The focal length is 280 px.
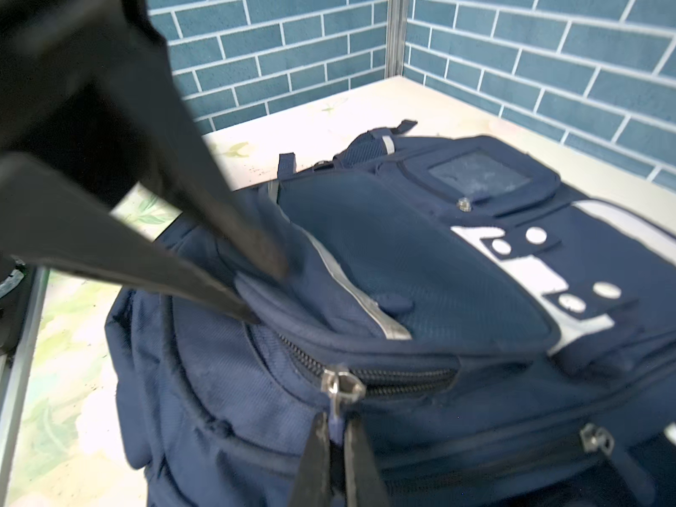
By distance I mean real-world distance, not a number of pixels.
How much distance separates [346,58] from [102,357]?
2.332ft

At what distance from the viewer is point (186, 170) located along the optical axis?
80 mm

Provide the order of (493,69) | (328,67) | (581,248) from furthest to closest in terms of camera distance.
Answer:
(328,67)
(493,69)
(581,248)

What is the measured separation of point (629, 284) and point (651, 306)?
1.8cm

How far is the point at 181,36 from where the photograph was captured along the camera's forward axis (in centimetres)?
51.8

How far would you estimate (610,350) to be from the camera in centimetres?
16.0

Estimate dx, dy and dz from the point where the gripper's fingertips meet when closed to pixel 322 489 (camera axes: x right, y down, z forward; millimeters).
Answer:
(-1, -4, -29)

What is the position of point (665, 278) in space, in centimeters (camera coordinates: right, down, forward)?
(23.0, 1.6, 20.3)

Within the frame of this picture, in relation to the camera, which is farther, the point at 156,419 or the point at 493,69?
the point at 493,69

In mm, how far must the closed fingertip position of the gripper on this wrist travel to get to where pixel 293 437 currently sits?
16

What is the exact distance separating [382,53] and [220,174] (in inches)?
30.99

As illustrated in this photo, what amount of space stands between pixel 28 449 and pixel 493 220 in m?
0.419

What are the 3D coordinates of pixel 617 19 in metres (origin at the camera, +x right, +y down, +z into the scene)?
(0.355, -0.279, 0.380)

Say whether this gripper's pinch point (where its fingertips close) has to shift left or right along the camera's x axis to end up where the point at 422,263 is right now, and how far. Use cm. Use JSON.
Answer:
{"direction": "right", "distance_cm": 5.4}

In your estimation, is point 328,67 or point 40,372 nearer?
point 40,372

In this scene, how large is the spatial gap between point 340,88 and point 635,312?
70.2cm

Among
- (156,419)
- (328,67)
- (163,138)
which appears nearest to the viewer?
(163,138)

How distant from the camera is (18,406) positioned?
0.234m

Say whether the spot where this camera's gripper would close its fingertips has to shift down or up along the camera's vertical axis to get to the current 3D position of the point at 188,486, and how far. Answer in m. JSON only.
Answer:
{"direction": "down", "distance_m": 0.040}

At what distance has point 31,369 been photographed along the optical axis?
25.6cm

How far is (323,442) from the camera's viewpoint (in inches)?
3.06

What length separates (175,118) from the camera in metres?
0.078

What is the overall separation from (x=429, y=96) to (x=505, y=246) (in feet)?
1.605

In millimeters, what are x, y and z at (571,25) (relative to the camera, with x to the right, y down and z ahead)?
(330, -303, 422)

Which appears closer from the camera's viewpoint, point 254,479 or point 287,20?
point 254,479

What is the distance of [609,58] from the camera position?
1.309 feet

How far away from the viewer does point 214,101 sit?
0.598 metres
